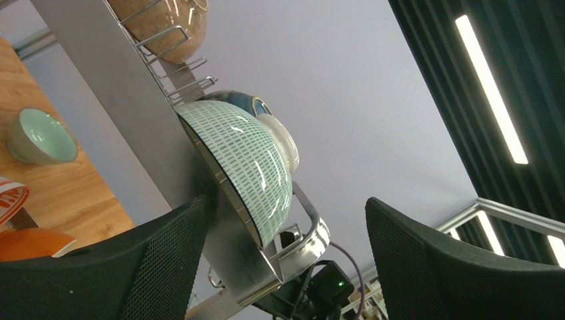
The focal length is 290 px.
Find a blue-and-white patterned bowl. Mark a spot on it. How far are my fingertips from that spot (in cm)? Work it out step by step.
Where the fingertips would meet: at (286, 198), depth ≈ 14.9 cm
Blue-and-white patterned bowl: at (242, 145), depth ≈ 15.8 cm
Ahead = object depth - fingertip depth = 15.8 - 14.9 = 0.9 cm
Right of the fingertips ≈ -2.4 cm
Down from the fingertips ≈ -2.8 cm
Total distance = √(ahead² + right² + down²) = √(0.9² + (-2.4)² + (-2.8)²) = 3.8 cm
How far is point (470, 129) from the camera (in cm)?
244.7
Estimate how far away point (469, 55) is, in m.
1.933
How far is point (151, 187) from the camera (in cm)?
80.2
